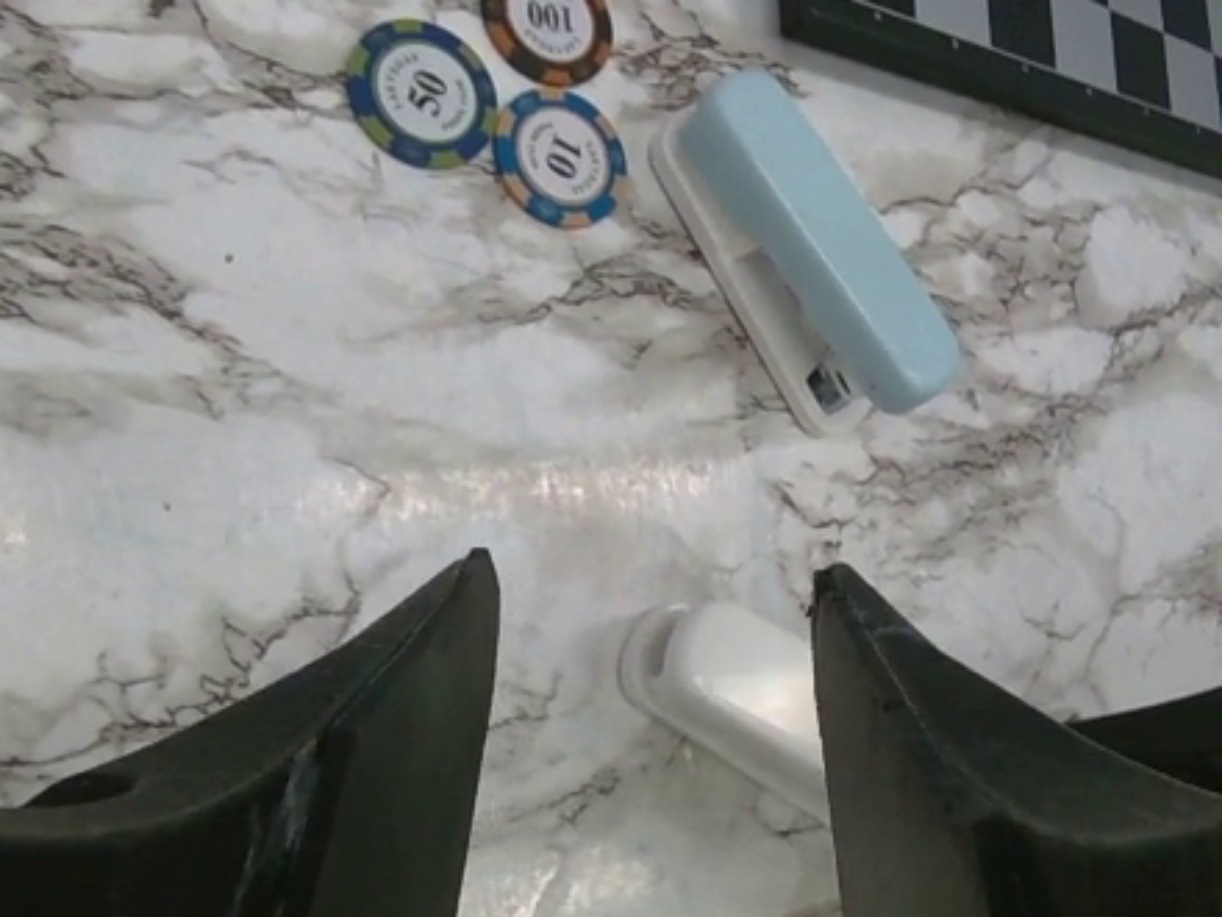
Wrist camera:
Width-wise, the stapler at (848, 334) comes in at 5.0 centimetres.
